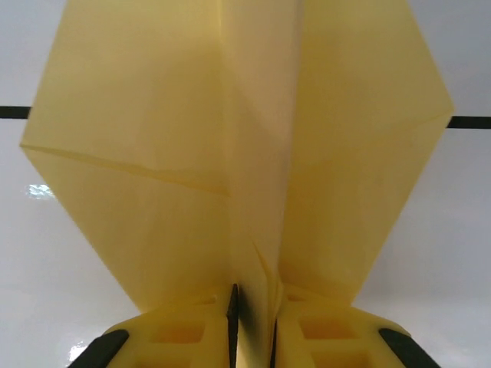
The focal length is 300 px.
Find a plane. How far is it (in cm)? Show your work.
Position in the image: (238, 153)
Endpoints: (47, 184), (414, 184)
Size in the image = 414 - 47 = 367 px
Physical size ≈ 12.0 cm
Depth = focal length × physical size / size in the image = 300 × 12.0 / 367 = 9.8 cm
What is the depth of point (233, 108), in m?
0.092
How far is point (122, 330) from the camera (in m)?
0.062
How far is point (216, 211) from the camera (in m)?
0.098
